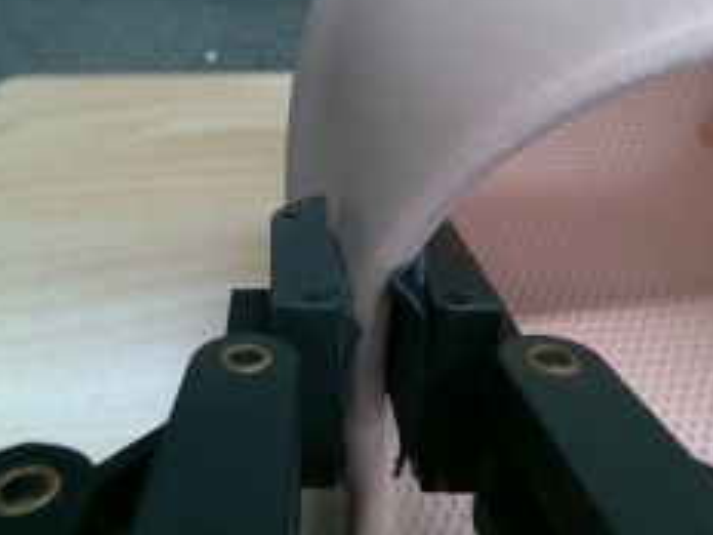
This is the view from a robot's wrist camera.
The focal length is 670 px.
The spot at pixel 262,272 vs the spot at pixel 410,136: is the first one farther from the camera?
[A] Yes
[B] No
-> A
From this vantage point, how far off is the spot at pixel 419,404?
[A] 2 in
[B] 3 in
[C] 5 in
[D] 8 in
-> B
Give me the range from the camera to the spot at pixel 84,115.
[A] 6 in
[B] 12 in
[C] 8 in
[D] 18 in
-> B
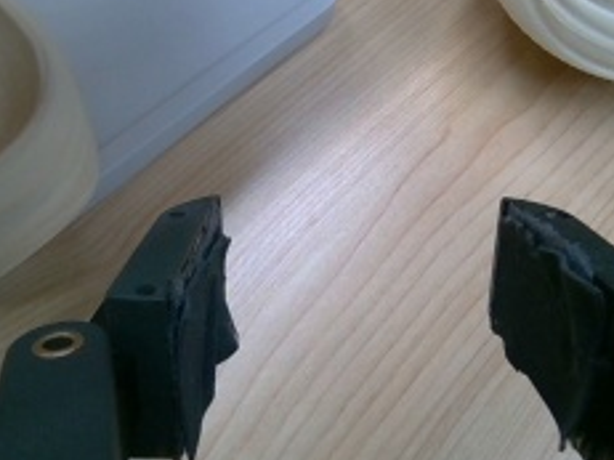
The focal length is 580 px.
The spot at pixel 78,333 vs the spot at pixel 392,99: is the first one farther from the camera?
[A] Yes
[B] No
-> B
From this vantage point, how far off is the spot at pixel 543,331?
[A] 11 in
[B] 3 in
[C] 6 in
[D] 2 in
-> B
Give me the range from the camera to the spot at pixel 458,344.
[A] 36 in
[B] 17 in
[C] 8 in
-> C
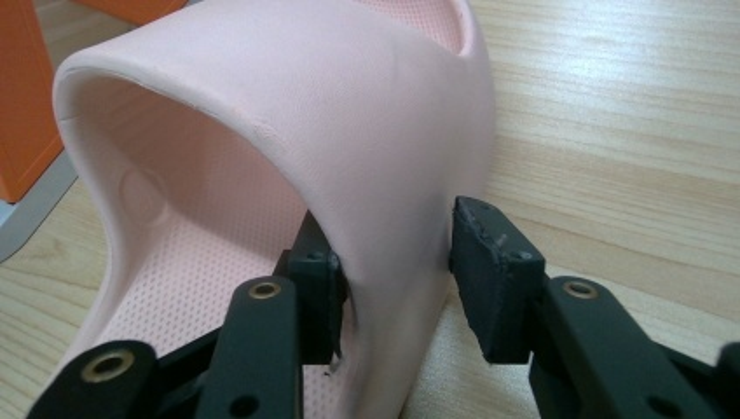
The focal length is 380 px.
The spot at pixel 501,329 vs the spot at pixel 112,290: is the first one farther from the camera?
[A] No
[B] Yes
-> A
From this vantage point, how far off is the spot at pixel 646,302?
[A] 4 in
[B] 8 in
-> A
Give me the range from the camera to the spot at pixel 49,110.
[A] 6 in
[B] 3 in
-> A
